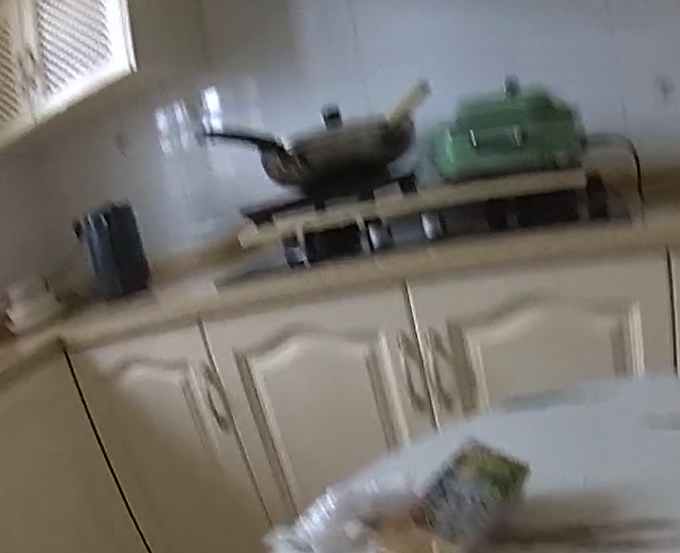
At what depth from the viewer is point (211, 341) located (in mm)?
1201

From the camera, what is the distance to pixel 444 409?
1.06 m

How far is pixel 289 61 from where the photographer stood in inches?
64.30

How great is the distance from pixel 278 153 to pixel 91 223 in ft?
2.02

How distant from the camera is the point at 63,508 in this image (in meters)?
1.22

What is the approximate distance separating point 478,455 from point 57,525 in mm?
1127

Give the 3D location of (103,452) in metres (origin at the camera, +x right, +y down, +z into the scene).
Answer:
(-0.562, 0.370, 1.374)

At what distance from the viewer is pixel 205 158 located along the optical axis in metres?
1.78

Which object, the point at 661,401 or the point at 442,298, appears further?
the point at 442,298

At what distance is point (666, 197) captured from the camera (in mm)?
1155

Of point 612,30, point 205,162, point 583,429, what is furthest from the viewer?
point 205,162

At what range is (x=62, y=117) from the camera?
1.66 m

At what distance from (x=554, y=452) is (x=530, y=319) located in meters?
0.53

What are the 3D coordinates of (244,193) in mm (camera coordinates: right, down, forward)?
(-269, -234, 1761)

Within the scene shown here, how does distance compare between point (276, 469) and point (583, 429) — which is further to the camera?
point (276, 469)

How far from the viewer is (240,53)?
5.503ft

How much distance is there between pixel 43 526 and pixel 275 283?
0.70 metres

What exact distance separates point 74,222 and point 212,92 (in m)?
0.66

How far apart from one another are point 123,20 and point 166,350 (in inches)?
32.56

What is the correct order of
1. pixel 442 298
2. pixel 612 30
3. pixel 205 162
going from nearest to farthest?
pixel 442 298 < pixel 612 30 < pixel 205 162

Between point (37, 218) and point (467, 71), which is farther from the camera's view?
point (37, 218)

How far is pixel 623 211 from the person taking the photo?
1053mm

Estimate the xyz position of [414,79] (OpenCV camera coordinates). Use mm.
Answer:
(161, -492, 1526)
